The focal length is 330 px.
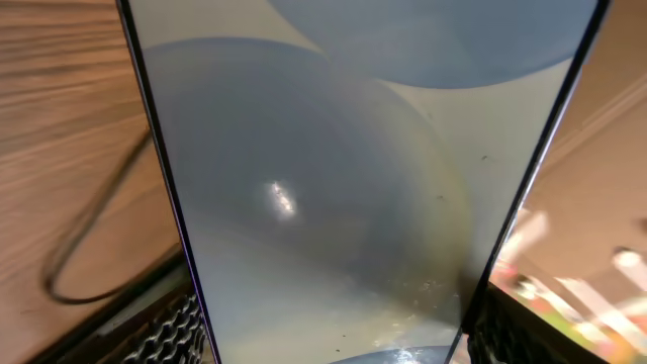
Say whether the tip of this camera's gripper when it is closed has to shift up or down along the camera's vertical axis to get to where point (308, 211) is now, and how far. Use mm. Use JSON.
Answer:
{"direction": "up", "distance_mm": 28}

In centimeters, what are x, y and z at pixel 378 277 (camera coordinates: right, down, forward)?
(1.3, 2.3, 7.9)

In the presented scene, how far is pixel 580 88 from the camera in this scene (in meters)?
0.713

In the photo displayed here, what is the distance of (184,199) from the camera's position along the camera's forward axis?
69 millimetres

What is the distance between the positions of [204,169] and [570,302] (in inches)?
46.50

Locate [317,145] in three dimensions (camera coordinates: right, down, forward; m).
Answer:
(-0.001, -0.007, 0.062)

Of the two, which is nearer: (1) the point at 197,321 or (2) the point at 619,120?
(1) the point at 197,321

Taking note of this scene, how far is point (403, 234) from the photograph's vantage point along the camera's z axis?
0.237 ft

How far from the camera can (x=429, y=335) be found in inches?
3.58

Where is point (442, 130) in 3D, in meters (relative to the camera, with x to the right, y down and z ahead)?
(0.022, -0.009, 0.060)

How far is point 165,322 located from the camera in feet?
0.228

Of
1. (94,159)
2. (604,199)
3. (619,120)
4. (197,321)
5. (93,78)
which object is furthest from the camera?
(604,199)

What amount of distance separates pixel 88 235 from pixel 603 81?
0.928 meters

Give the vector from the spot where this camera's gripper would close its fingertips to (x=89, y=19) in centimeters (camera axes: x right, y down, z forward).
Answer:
(-10.6, -10.8, 5.2)

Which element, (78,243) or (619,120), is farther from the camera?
(619,120)

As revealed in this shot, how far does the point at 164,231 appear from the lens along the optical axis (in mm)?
373

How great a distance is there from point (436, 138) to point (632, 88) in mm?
892

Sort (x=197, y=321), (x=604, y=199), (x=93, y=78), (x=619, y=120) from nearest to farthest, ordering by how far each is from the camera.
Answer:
(x=197, y=321) < (x=93, y=78) < (x=619, y=120) < (x=604, y=199)

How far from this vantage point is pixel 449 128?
0.197ft

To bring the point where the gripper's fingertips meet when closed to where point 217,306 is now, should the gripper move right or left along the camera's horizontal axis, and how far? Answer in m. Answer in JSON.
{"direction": "left", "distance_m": 0.027}

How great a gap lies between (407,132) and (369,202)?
17 mm

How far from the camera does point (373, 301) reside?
0.084 meters

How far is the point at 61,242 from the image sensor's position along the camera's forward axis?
240 millimetres

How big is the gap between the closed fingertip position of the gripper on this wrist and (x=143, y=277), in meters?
0.411

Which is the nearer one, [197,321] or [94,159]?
[197,321]

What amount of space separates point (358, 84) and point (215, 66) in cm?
2.4

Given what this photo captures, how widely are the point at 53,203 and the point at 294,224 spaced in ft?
0.704
